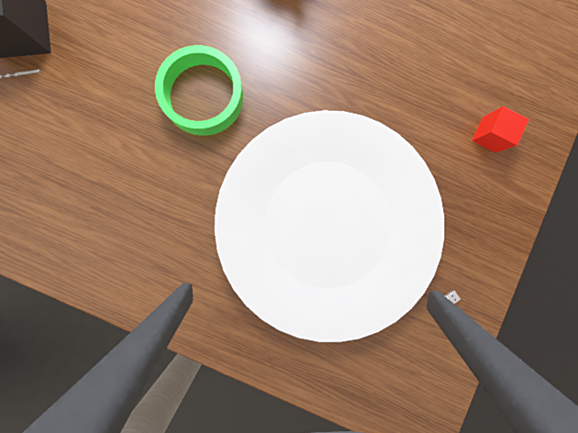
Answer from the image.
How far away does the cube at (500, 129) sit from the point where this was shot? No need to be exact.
33 cm
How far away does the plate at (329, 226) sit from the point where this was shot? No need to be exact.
35 cm
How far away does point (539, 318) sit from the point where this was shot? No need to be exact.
116 cm
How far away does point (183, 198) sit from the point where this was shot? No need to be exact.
35 cm
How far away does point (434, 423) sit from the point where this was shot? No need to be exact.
35 cm
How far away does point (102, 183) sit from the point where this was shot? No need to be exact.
34 cm
